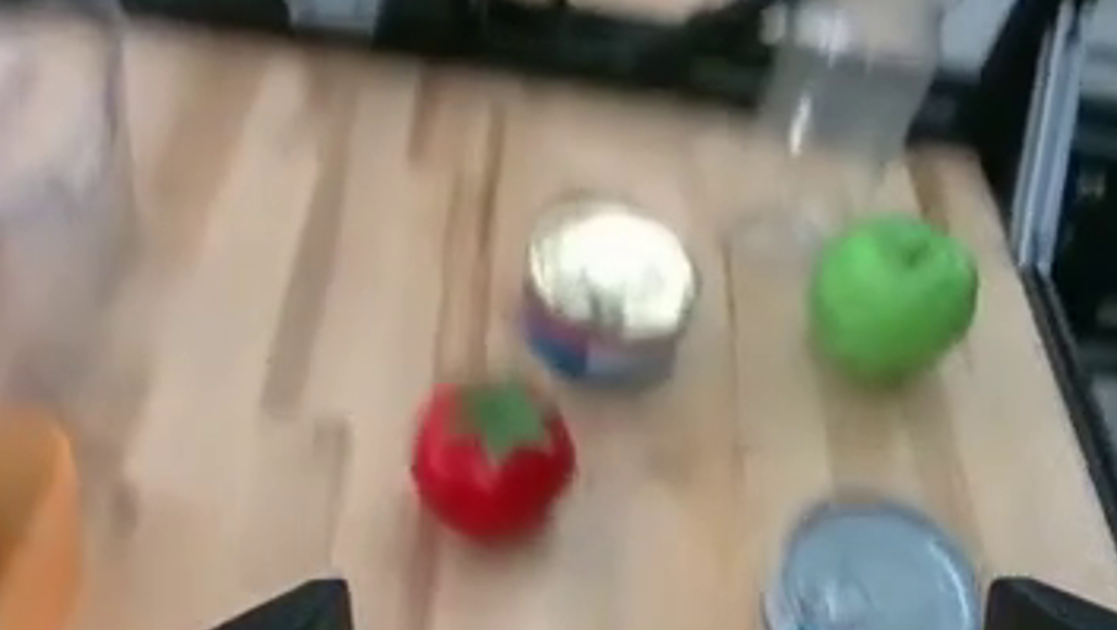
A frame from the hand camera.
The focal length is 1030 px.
Can you estimate how wide the tin can at (x=609, y=302) actually is? A rough figure will do. 8 cm
Of the tin can at (x=609, y=302) and the red tomato at (x=495, y=454), which is a longer way from the camera? The tin can
Let's figure out how wide the green apple at (x=897, y=270) is. A rough figure will do. 7 cm
The red tomato at (x=495, y=454): how wide? A rough figure will do. 6 cm
